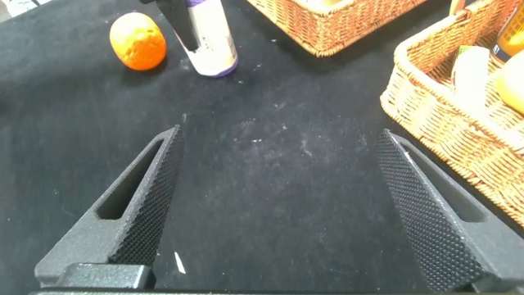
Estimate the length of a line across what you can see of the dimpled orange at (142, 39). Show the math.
Physical span ≈ 7.0 cm
Edges: (115, 53), (160, 30)
Span in pixels = sqrt((160 - 115)^2 + (53 - 30)^2) = 51 px
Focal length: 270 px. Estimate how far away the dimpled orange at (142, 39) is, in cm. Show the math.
Depth = focal length * physical span / span in pixels = 270 * 7.0 / 51 = 37.1 cm
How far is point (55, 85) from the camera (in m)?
0.432
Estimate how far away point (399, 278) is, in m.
0.211
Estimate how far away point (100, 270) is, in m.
0.064
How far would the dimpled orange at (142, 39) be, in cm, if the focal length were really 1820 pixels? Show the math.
Depth = focal length * physical span / span in pixels = 1820 * 7.0 / 51 = 249.8 cm
